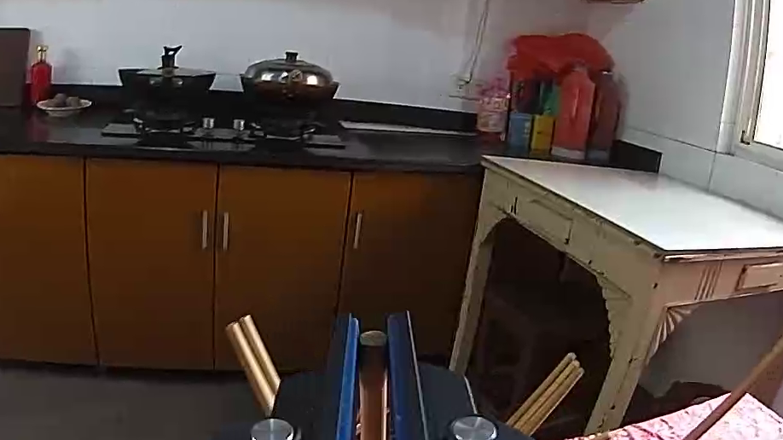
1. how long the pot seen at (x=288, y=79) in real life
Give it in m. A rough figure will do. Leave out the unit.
0.3
